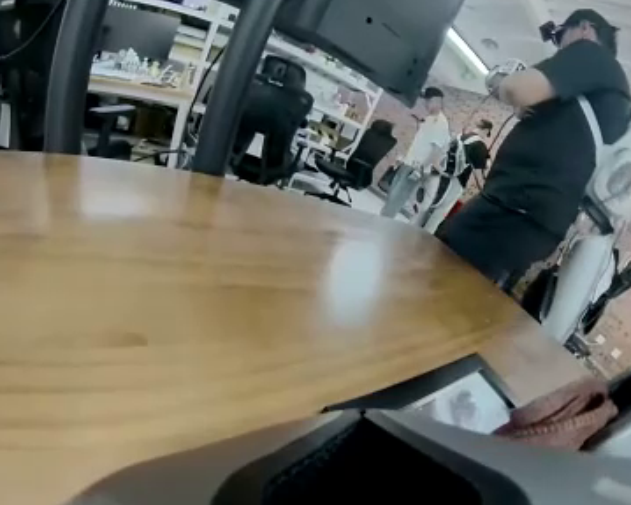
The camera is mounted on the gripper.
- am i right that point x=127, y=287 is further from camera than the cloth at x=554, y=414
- yep
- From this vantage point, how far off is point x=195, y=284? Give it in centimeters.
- Looks like 16.9 centimeters.
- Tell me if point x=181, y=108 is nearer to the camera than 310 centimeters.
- yep
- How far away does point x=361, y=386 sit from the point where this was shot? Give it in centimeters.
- Looks like 14.2 centimeters.
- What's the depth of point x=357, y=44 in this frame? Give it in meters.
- Roughly 0.434 meters from the viewpoint.
